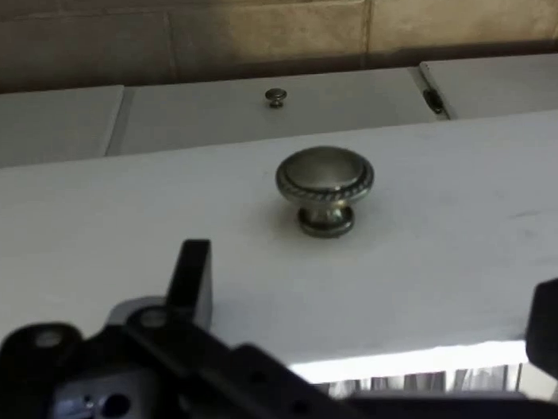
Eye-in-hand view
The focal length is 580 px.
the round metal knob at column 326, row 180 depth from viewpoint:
16.6 cm
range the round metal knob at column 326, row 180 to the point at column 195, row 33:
77.4 cm
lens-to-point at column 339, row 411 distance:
8.3 cm
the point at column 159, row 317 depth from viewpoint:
11.4 cm
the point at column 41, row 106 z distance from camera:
82.7 cm
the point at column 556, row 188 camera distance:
19.0 cm
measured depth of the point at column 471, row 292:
15.6 cm
